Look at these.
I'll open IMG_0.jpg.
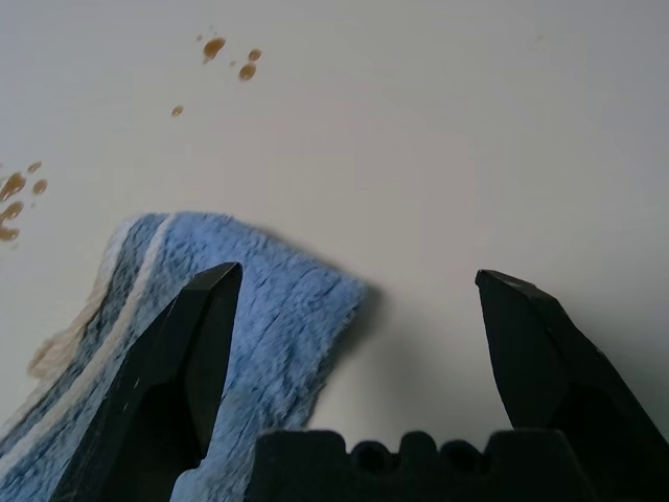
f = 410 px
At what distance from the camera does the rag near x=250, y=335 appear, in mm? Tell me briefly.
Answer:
Close to 171 millimetres.
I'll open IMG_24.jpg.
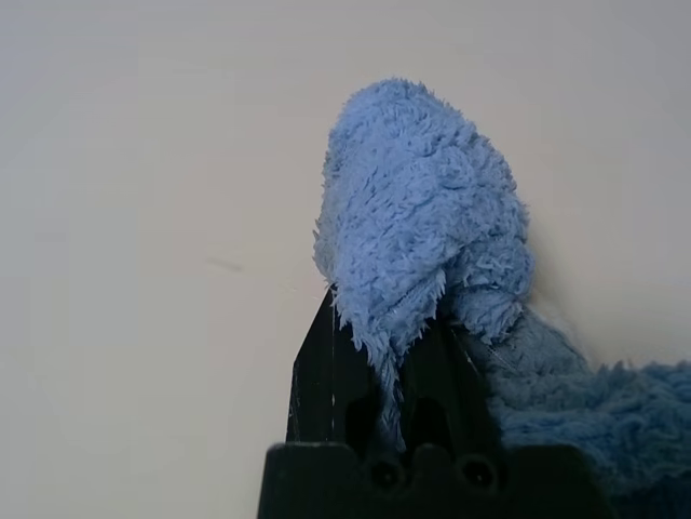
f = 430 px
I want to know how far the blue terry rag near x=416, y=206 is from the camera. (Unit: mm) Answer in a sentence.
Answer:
I'd estimate 89 millimetres.
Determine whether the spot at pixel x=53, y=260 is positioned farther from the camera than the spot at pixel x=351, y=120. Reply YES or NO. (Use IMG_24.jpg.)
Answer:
YES
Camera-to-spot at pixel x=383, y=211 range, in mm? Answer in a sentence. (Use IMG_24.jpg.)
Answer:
It's 92 millimetres away.
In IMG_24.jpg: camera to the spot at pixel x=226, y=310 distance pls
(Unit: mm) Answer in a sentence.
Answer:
The camera is 167 millimetres from the spot at pixel x=226, y=310.
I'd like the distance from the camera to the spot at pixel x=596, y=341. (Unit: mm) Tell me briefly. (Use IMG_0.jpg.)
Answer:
Somewhere near 157 millimetres.
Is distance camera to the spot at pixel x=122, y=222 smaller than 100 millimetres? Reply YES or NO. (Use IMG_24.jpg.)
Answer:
NO
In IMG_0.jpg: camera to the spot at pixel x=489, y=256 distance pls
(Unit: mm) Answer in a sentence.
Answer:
It's about 180 millimetres away.
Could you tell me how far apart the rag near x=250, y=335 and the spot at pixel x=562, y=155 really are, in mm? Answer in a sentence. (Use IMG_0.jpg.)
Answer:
It's about 163 millimetres.
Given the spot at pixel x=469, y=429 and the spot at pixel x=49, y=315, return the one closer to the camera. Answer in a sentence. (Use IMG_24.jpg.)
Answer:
The spot at pixel x=469, y=429 is closer to the camera.
